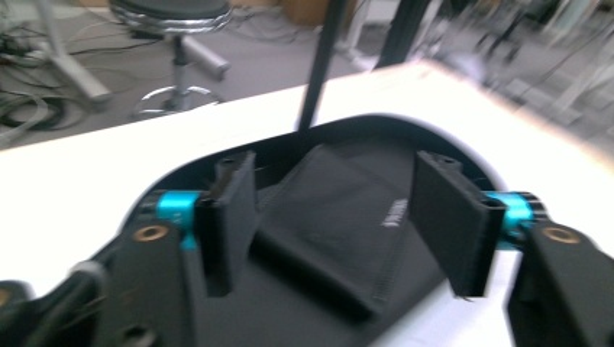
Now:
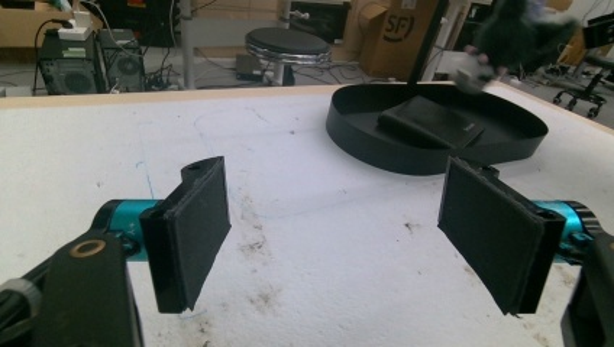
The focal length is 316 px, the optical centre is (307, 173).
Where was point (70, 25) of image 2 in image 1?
out of view
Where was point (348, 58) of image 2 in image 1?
[269, 3]
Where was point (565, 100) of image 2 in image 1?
[486, 46]
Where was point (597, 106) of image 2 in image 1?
[516, 48]
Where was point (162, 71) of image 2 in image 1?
[15, 31]
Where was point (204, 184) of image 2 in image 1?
on the gripper
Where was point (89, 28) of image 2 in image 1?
out of view
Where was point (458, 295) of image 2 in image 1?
out of view
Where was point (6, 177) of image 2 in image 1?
out of view
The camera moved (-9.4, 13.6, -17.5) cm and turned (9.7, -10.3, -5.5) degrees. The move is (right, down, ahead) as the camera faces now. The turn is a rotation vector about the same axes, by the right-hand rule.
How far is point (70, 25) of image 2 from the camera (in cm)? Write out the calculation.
Match in image 1: out of view, so can't triangulate
Depth by eye ≈ 131.8 cm
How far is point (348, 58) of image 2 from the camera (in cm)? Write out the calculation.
Match in image 1: (269, 3)
Lens distortion: small
With the camera's turn undone = (269, 3) rotated by (-9.7, 10.3, 5.5) degrees = (340, 67)
Disparity in y = 67 − 58 = 9 px, too small to triangulate
Depth by eye ≈ 283.6 cm
